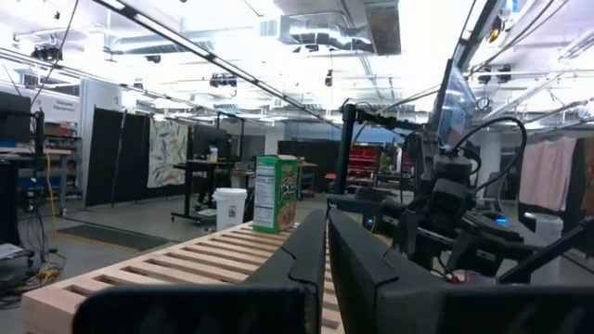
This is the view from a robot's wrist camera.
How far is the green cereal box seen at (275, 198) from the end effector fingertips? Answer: Distance is 37.0 centimeters.
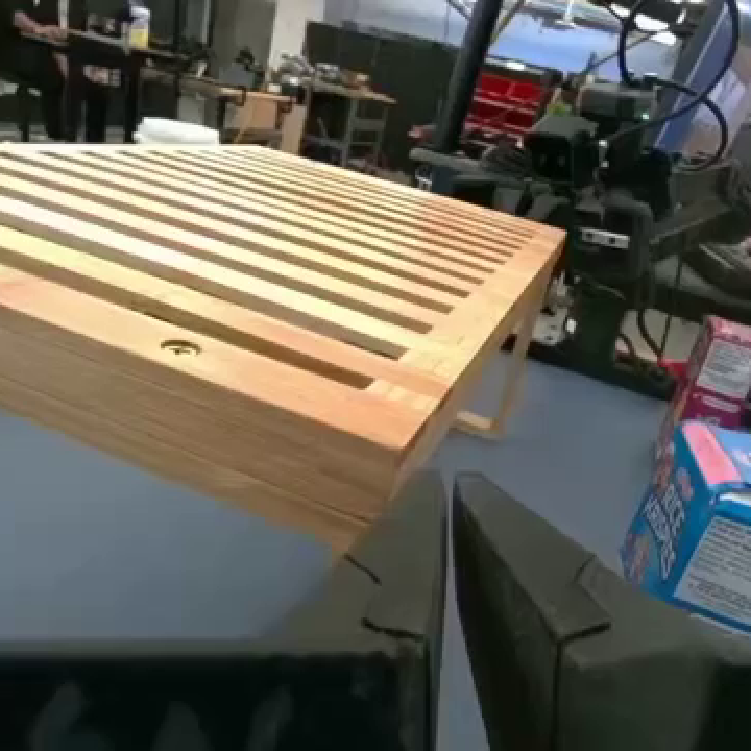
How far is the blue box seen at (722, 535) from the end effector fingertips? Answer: Distance is 18.3 centimeters.
